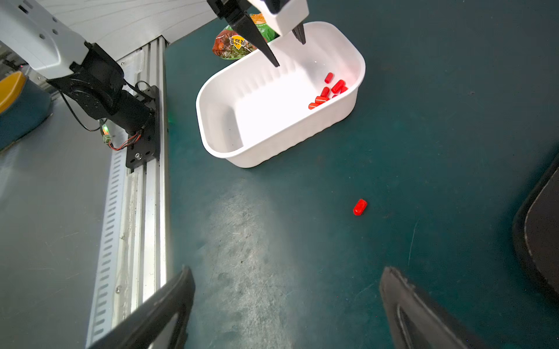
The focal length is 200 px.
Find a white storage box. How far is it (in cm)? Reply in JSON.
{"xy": [257, 118], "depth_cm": 36.7}
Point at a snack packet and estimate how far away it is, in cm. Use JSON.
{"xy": [231, 47], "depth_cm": 40.8}
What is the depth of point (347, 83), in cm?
33.5
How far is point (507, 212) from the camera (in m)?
0.22
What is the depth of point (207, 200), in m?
0.32
